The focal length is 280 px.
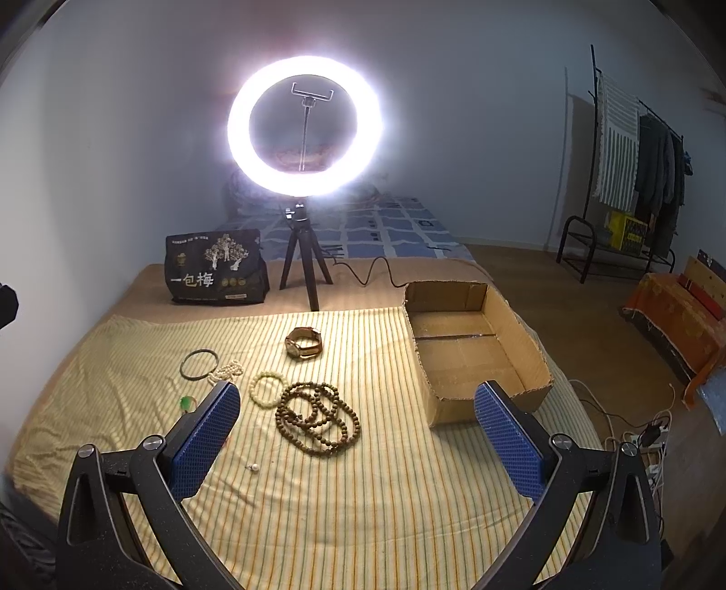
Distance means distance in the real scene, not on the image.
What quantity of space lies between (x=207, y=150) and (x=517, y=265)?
182.3 cm

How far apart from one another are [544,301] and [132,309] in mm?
1644

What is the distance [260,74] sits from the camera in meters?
0.323

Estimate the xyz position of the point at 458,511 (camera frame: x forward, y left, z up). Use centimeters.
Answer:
(21.2, -10.4, -21.4)

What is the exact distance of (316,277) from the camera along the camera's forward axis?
2.151 ft

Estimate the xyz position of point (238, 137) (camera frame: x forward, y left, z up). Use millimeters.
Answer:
(380, 198, 275)

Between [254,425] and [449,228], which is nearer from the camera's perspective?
[254,425]

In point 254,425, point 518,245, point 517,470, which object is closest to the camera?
point 517,470

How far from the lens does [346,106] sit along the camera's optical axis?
396 millimetres

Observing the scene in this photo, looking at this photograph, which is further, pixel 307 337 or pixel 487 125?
pixel 487 125

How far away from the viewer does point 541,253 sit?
1.766 meters

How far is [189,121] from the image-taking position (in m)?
0.766

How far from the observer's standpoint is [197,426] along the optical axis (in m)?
0.073

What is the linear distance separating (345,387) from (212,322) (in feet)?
0.979

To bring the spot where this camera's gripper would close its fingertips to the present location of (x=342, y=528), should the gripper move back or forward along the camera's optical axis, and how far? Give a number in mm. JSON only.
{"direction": "forward", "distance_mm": 75}

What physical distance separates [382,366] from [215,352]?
274 mm

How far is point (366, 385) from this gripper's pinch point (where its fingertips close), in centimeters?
25.2

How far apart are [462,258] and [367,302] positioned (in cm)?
39.1

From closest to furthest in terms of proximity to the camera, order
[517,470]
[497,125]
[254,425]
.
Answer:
[517,470]
[254,425]
[497,125]

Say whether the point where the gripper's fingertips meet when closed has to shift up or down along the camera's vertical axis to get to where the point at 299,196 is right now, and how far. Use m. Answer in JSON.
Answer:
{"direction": "up", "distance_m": 0.226}

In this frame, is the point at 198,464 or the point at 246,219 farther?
the point at 246,219

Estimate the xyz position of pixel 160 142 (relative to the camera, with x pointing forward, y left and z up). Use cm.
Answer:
(63.6, 64.5, 52.4)

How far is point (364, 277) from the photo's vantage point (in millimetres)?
651

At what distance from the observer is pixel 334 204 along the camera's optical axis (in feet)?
4.094

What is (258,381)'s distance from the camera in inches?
14.48

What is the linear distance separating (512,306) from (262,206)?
1.263m

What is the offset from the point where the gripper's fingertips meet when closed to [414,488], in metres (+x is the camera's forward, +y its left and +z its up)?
(0.112, -0.059, -0.159)
